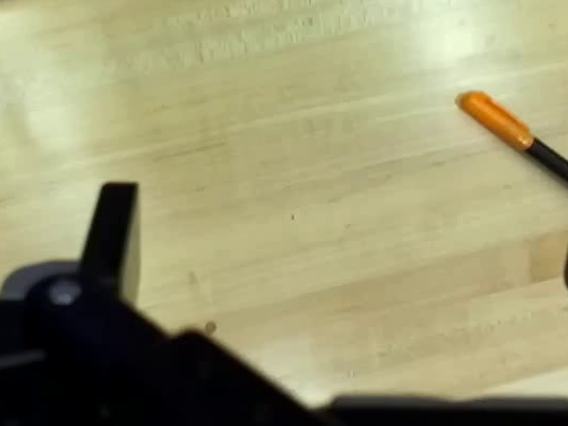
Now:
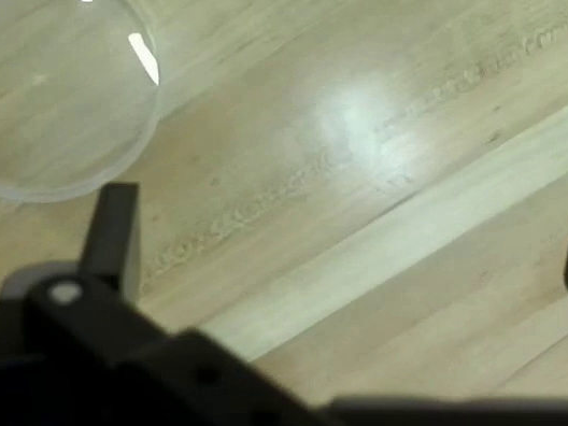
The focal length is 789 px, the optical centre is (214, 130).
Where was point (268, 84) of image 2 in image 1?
hidden
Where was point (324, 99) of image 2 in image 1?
hidden
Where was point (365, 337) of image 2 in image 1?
out of view
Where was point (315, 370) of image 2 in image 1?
out of view
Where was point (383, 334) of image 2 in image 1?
out of view
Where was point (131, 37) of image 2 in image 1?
out of view
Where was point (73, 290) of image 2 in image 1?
on the gripper
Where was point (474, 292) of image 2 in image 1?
out of view
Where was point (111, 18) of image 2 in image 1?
out of view
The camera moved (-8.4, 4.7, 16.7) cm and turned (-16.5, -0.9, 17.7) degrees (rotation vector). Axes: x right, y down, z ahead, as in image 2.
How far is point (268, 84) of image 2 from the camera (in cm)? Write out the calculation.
In image 1: hidden, so can't triangulate
Depth ≈ 26.1 cm
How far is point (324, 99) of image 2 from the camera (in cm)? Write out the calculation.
In image 1: hidden, so can't triangulate
Depth ≈ 26.6 cm
